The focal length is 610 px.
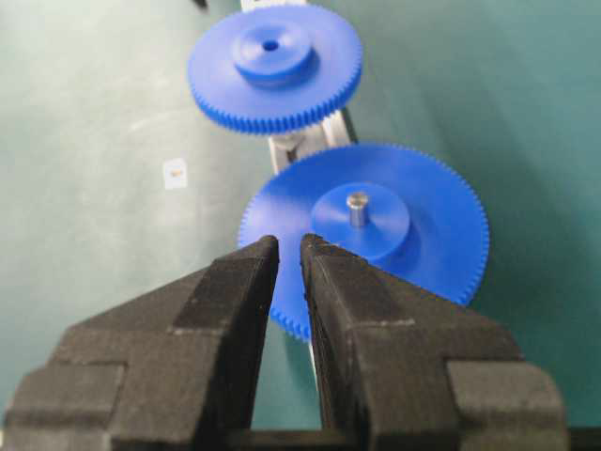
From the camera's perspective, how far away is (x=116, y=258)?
0.44 meters

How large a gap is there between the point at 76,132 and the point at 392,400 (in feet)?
1.70

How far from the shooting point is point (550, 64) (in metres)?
0.50

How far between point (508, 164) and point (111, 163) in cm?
31.3

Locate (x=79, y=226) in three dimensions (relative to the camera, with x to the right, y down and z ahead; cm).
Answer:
(-16.6, -0.6, 46.7)

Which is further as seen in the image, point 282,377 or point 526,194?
point 526,194

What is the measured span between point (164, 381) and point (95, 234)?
0.41 m

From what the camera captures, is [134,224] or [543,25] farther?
[543,25]

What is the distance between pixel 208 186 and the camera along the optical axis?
0.47 m

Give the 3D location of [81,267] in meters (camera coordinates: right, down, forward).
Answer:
(-0.156, 0.024, 0.443)

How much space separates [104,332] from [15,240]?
43.3 centimetres

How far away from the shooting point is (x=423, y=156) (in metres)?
0.39

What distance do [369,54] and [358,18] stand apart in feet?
0.19

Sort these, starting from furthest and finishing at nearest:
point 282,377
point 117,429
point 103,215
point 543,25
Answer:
point 543,25
point 103,215
point 282,377
point 117,429

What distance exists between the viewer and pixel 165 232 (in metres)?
0.45

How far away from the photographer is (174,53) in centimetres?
58.4

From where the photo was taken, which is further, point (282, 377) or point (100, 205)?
point (100, 205)

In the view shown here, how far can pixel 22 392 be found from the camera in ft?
0.23

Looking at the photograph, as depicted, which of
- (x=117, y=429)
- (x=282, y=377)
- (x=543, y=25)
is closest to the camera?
(x=117, y=429)

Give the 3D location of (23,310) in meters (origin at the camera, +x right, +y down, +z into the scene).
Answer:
(-0.191, 0.053, 0.426)

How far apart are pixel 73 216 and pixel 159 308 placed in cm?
41.5

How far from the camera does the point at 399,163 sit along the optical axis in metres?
0.39

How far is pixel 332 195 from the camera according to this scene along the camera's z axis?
0.37m
